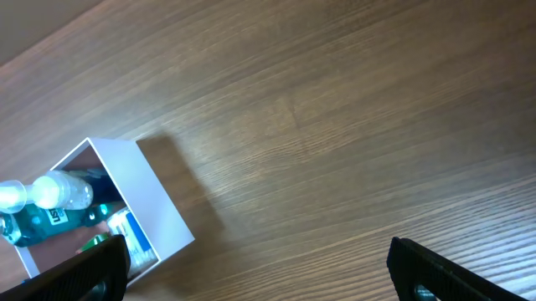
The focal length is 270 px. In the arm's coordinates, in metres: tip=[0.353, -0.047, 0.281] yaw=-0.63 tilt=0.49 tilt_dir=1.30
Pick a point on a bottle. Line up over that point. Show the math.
Bottle: at (68, 191)
Spot straight below the gripper: (305, 181)
Offset right in the image ~ -0.292 m
Offset up in the image ~ -0.010 m
Image right, in the arm's axes = (cos(yaw), sin(yaw)) = (cos(-0.63), sin(-0.63)) = (0.808, -0.589)
Image up, in the arm's axes = (-sin(yaw), cos(yaw)) = (0.589, 0.808)
Move = offset right * image right + offset up * image up = -0.292 * (0.808, -0.589) + (-0.010) * (0.589, 0.808) = (-0.242, 0.164) m
New position = tip + move = (0.353, -0.047) + (-0.242, 0.164) = (0.111, 0.117) m
Length of the move = sqrt((-0.242)**2 + 0.164**2) = 0.292 m
Already lined up (within 0.02 m)? 0.292 >= 0.02, so no
